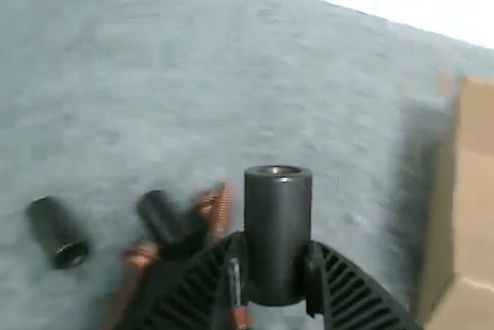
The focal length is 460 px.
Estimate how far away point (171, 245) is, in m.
0.213
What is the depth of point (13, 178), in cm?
24.6
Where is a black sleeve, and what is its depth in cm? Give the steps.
Pixel: (276, 228)
Opposite edges: (276, 306), (278, 166)
Span in pixels = sqrt((278 - 276)^2 + (306 - 166)^2) = 140 px
Physical span ≈ 3.9 cm
Distance = focal length * physical span / span in pixels = 460 * 3.9 / 140 = 12.8 cm
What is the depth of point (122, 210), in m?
0.239
